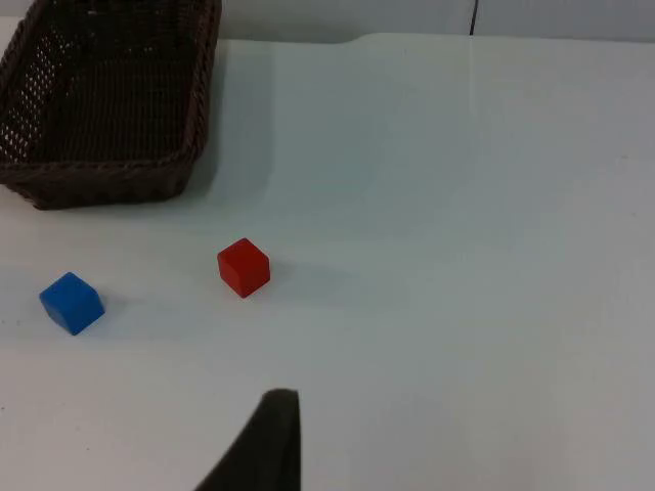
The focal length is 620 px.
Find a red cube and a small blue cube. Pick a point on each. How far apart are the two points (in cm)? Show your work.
Red cube: pixel (244, 268), depth ≈ 47.6 cm
Small blue cube: pixel (72, 304), depth ≈ 45.7 cm
Offset across the image ≈ 12.5 cm
Depth offset = 47.6 - 45.7 = 1.9 cm
Straight-line distance = √(offset across the image² + depth offset²) = √(12.5² + 1.9²) = 12.6 cm
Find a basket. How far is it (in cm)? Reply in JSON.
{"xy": [103, 174], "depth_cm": 50.0}
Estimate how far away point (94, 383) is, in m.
0.446
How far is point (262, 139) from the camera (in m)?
0.621
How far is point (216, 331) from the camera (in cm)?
47.3
